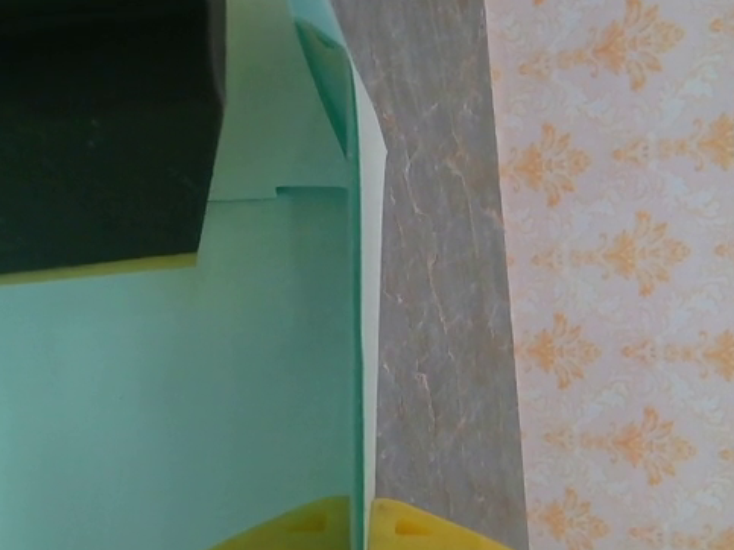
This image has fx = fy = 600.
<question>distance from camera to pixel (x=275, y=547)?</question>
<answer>0.072m.</answer>
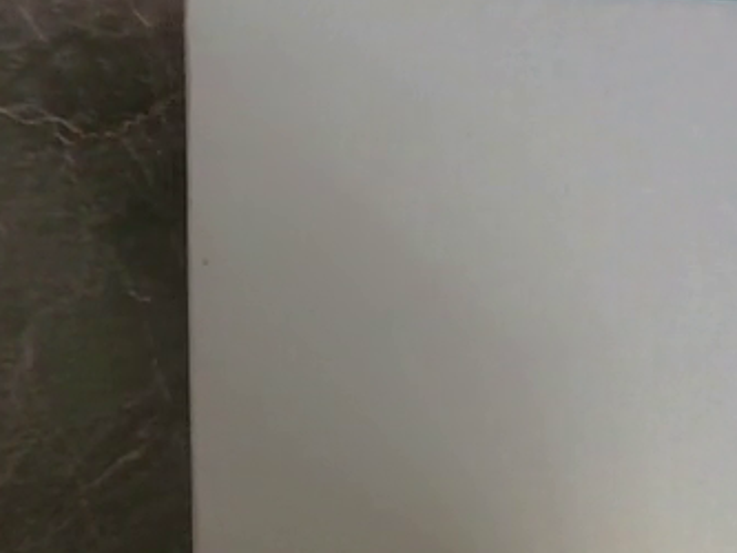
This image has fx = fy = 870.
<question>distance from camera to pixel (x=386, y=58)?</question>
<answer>0.097m.</answer>
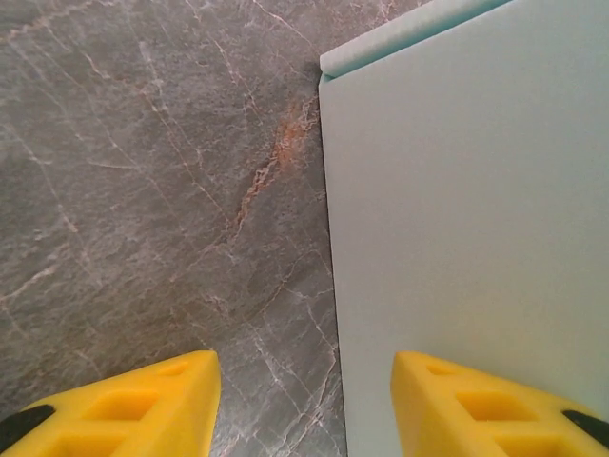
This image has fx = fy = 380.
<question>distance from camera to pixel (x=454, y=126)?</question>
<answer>0.082m.</answer>
